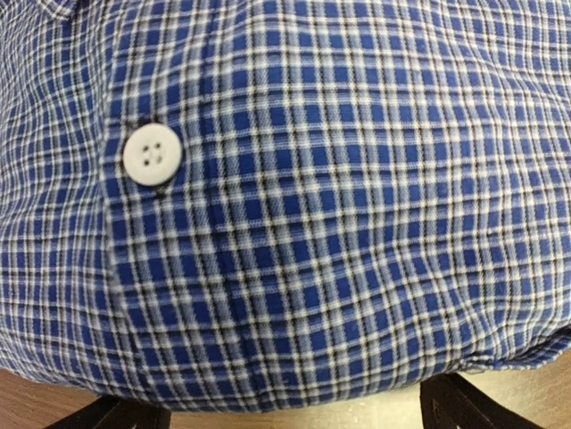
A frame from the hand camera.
If I want the fingers aimed exactly at the shirt at pixel (294, 197), how do I shift them without going forward? Use m.

0.001 to the left, 0.064 up

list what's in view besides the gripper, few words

blue checked shirt, white button, light brown surface

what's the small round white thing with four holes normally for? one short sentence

It fastens a garment closed.

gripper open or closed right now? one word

Open

